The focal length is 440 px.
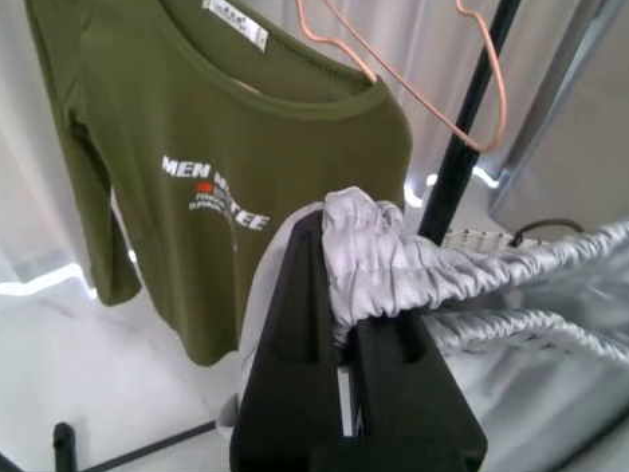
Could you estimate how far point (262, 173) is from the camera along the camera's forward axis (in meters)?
0.416

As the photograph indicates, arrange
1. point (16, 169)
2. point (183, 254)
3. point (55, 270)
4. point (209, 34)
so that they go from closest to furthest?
point (209, 34) < point (183, 254) < point (16, 169) < point (55, 270)

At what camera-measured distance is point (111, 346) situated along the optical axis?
1.150m

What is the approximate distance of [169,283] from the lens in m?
0.606

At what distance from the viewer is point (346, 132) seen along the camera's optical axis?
1.193ft

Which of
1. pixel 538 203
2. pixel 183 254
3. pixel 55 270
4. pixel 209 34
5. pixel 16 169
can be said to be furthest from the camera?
pixel 538 203

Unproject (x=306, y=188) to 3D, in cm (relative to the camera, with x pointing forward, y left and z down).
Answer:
(41.1, 0.9, -4.4)

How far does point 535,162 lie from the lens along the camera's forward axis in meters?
1.565

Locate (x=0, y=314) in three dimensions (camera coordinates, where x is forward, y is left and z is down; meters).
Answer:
(1.173, 0.883, 0.221)

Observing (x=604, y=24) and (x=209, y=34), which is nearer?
(x=209, y=34)

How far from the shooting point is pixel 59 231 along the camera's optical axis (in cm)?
117.0

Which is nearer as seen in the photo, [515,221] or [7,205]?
[7,205]

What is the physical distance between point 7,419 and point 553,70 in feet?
6.194

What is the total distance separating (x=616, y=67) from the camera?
1308 millimetres

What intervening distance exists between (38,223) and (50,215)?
4.3cm

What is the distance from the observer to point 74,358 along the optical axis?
1.114 metres

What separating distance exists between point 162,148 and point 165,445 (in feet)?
2.675

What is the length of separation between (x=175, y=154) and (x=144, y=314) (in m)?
0.915

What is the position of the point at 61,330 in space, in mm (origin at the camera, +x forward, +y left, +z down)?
(1165, 702, 262)

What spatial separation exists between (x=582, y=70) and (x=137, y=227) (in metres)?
1.434

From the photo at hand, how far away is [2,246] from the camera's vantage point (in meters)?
1.136

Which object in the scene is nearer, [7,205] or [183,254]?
[183,254]

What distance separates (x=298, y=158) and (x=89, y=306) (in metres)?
1.084
